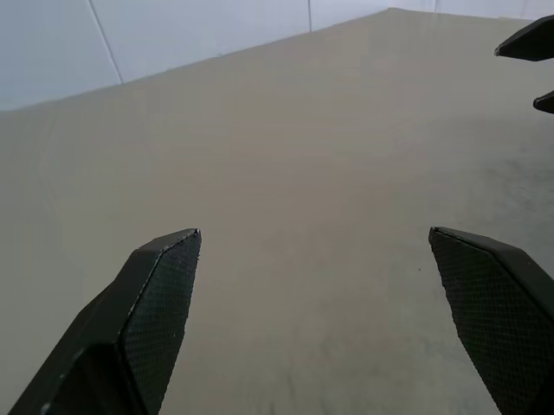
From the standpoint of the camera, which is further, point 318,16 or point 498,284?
point 318,16

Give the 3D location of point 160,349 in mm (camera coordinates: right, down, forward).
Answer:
(-24, 29, 70)

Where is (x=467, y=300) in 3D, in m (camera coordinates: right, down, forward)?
(0.047, 0.022, 0.083)

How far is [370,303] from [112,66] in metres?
0.595

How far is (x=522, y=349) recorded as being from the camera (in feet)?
0.213

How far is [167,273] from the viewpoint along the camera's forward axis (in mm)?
76

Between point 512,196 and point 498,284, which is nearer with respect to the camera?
point 498,284

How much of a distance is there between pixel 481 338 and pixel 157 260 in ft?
0.246

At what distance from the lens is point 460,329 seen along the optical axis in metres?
0.087

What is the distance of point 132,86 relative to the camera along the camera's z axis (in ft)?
1.945

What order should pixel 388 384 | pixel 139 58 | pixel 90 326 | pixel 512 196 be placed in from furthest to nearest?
pixel 139 58, pixel 512 196, pixel 388 384, pixel 90 326

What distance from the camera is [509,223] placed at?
21.7 cm

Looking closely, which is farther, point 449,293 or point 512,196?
point 512,196

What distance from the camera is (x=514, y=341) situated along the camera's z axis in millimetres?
67

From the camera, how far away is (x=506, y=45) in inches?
8.69

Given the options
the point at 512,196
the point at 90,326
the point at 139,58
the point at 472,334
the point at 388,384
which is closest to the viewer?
the point at 90,326

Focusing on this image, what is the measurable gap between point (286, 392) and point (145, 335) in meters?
0.105

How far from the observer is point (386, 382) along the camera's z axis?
5.65 inches

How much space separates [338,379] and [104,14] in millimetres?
625

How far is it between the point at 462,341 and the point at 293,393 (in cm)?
8.7

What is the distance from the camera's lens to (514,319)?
67 millimetres

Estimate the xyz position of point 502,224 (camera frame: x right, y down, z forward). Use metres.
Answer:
(0.145, 0.010, 0.218)
